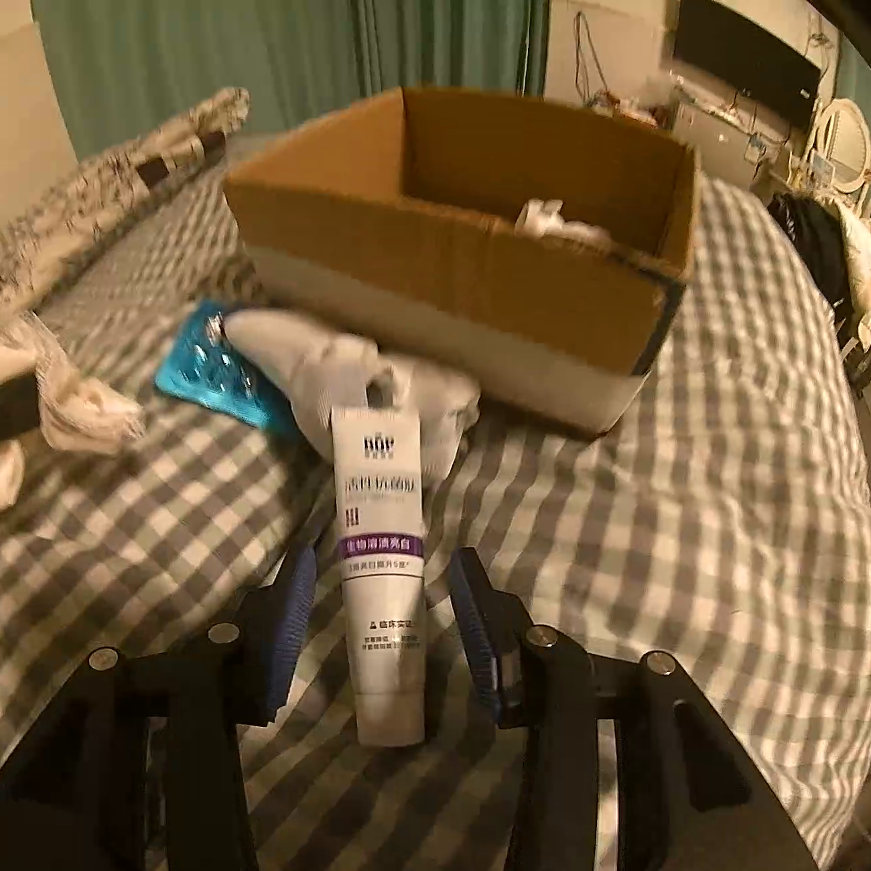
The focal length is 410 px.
Since the cardboard box located at (377, 219) won't move, the blue tissue pack located at (202, 370) must go to the right in the image to meet it.
The translation of the white tube located at (377, 445) that puts it where the blue tissue pack located at (202, 370) is, in camera coordinates, is 8.8 cm left, 3.8 cm up and 5.7 cm forward.
Looking at the image, the blue tissue pack located at (202, 370) is positioned relative to the cardboard box located at (377, 219) in this vertical direction: down.
